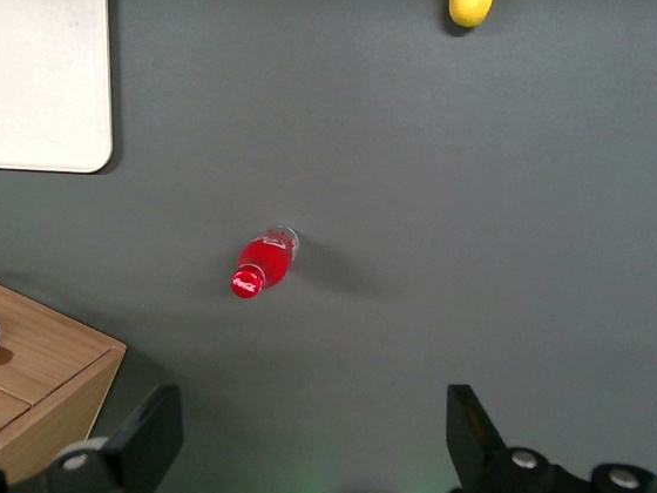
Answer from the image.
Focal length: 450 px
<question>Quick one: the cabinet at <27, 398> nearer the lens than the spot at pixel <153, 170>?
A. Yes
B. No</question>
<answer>A</answer>
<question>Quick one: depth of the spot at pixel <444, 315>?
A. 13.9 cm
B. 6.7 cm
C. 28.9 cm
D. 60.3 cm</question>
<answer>D</answer>
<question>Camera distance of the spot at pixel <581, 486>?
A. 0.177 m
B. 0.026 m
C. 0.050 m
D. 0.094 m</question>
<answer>D</answer>
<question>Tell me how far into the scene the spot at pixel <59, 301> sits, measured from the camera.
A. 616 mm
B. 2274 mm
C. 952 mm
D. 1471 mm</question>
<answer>A</answer>
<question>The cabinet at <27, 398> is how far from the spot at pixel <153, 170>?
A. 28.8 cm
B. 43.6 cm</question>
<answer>A</answer>
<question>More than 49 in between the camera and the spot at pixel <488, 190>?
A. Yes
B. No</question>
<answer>B</answer>
